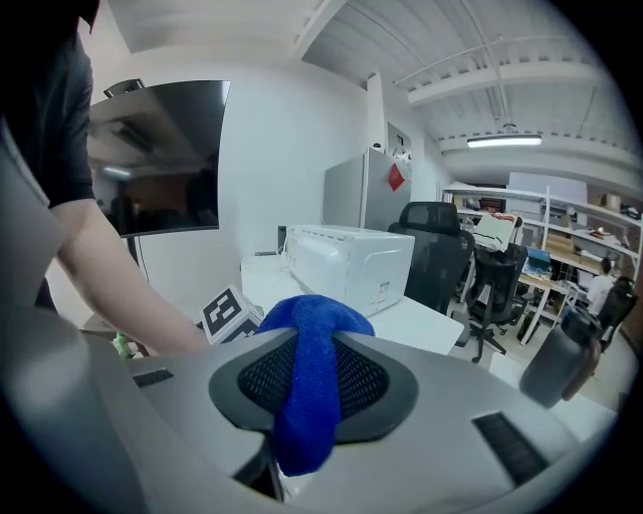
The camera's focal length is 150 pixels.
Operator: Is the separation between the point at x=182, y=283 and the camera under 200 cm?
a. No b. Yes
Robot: b. Yes
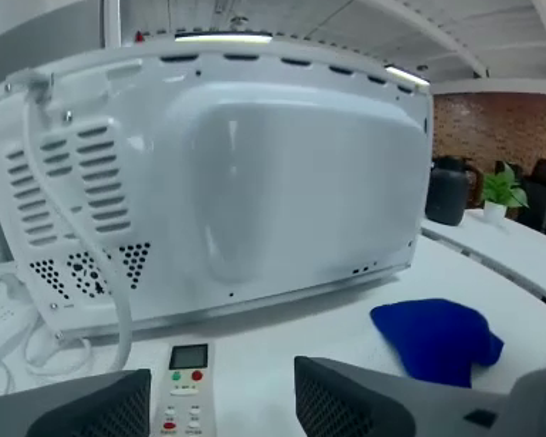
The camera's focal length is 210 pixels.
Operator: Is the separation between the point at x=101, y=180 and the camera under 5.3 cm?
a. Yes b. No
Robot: b. No
